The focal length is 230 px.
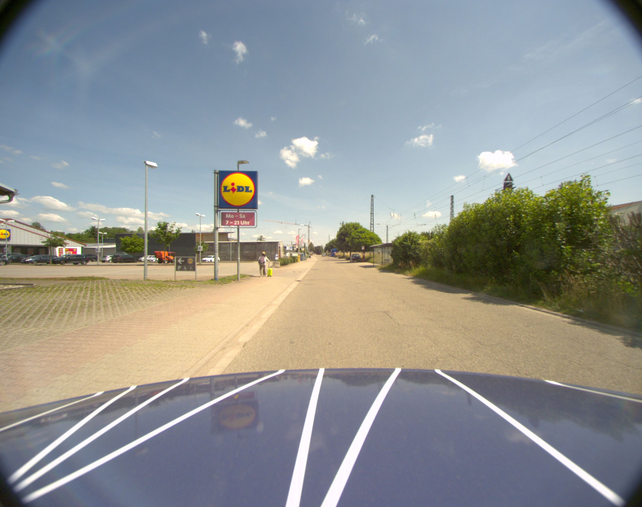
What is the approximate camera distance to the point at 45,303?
6635mm

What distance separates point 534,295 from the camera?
6.58m

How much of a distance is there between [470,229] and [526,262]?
10.7 ft

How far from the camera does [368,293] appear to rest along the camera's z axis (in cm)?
935

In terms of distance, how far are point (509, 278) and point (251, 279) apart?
12525 mm

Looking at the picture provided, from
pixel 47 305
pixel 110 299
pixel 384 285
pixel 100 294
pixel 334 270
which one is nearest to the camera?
pixel 47 305

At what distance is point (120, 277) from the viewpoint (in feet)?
53.1

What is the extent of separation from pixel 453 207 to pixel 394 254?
109 ft

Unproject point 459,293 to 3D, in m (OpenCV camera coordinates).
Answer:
(5.34, 1.48, 8.80)

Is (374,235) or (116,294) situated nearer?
(116,294)

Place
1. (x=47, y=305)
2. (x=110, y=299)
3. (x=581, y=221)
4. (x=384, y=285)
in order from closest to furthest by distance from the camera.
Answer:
(x=581, y=221), (x=47, y=305), (x=110, y=299), (x=384, y=285)

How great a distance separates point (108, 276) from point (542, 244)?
24699 mm

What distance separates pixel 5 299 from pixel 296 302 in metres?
8.87

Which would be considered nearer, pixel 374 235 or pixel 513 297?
pixel 513 297

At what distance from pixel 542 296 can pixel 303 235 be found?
2614 inches

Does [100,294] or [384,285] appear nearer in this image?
[100,294]

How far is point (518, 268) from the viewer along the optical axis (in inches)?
292

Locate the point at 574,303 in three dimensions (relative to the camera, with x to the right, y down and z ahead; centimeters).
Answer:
(613, 116, 548)

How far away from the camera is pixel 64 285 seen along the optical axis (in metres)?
9.69

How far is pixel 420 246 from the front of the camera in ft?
50.9

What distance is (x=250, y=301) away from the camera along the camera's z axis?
7.89m

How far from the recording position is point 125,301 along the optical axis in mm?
7309

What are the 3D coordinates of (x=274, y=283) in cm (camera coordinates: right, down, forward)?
(-270, 154, 1280)
